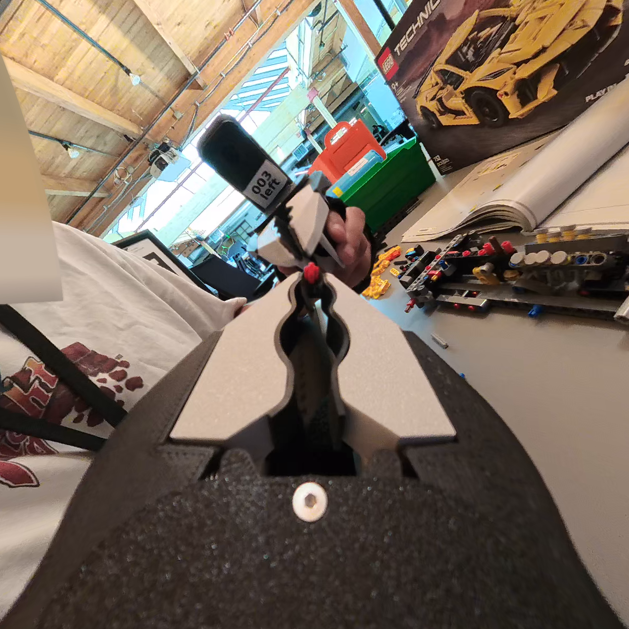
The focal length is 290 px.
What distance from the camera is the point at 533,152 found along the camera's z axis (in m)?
0.37

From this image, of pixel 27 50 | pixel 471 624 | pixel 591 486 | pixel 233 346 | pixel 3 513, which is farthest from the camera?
pixel 27 50

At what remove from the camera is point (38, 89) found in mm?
2594

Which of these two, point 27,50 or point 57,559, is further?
point 27,50

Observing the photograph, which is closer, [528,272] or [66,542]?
[66,542]

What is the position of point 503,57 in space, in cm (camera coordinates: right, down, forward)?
(25.0, -34.2, 36.6)

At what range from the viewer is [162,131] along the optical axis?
4591 mm

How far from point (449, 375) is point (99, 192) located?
6.12 metres

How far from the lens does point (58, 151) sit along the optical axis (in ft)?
12.01

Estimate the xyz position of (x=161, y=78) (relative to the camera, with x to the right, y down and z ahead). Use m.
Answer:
(-2.192, -3.402, 3.974)

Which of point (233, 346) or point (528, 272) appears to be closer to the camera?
point (233, 346)

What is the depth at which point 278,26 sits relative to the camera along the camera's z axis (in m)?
4.23

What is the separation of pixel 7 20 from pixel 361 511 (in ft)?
13.56

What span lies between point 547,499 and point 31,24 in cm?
424.4

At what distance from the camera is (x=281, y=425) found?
0.239 ft

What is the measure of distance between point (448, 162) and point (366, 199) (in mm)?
175

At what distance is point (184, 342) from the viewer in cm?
36.7

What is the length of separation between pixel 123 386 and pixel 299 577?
0.948 ft

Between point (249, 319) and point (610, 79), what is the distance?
48.4 cm

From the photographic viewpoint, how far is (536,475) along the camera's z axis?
5.8 centimetres

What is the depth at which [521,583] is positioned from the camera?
4.2 centimetres

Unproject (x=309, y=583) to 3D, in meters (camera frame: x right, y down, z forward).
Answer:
(-0.001, 0.038, 0.042)

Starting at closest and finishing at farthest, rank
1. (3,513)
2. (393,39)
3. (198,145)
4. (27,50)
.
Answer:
1. (3,513)
2. (198,145)
3. (393,39)
4. (27,50)
